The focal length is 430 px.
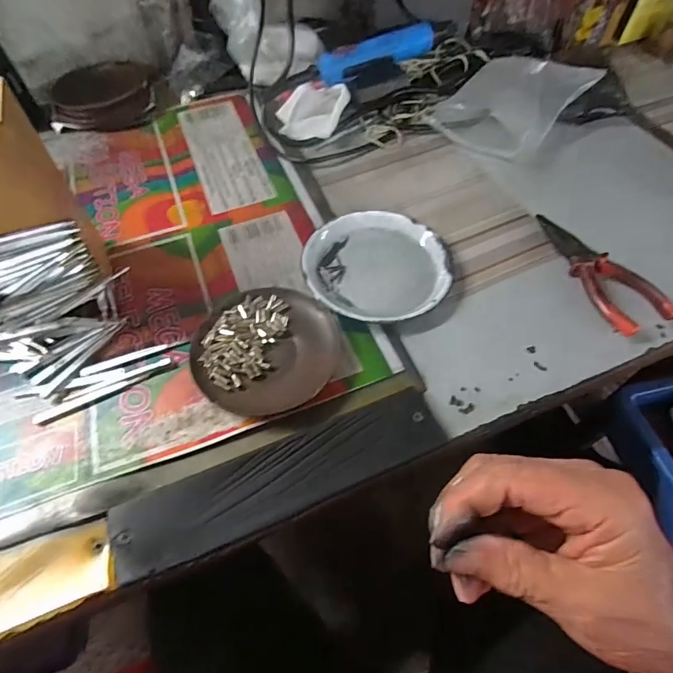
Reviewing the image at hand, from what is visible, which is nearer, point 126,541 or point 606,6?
point 126,541

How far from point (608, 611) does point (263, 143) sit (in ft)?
1.715

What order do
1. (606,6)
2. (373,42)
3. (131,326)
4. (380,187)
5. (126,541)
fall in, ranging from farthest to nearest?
1. (606,6)
2. (373,42)
3. (380,187)
4. (131,326)
5. (126,541)

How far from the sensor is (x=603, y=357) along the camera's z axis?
1.161ft

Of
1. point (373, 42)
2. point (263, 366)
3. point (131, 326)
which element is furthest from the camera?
point (373, 42)

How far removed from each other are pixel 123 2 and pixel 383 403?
0.585 metres

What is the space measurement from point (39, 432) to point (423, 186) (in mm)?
421

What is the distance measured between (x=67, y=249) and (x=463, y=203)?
383 millimetres

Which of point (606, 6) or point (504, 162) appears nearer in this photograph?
point (504, 162)

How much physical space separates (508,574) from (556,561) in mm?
20

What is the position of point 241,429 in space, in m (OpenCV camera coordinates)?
(-0.069, 0.067, 0.314)

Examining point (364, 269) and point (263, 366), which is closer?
point (263, 366)

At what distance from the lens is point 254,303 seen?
14.40 inches

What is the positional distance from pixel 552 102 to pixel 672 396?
1.155 feet

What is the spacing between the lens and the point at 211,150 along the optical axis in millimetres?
511

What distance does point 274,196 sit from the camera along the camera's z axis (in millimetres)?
463

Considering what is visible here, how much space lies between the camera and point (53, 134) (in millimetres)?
532

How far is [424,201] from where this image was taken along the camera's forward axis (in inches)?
18.02

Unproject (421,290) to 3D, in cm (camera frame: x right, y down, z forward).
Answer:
(7.7, -4.1, 39.1)

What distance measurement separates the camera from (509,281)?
15.79 inches

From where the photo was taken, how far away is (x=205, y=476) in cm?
29.2

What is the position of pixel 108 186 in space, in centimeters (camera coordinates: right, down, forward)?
(-25.4, -16.6, 48.1)

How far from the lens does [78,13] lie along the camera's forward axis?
525mm
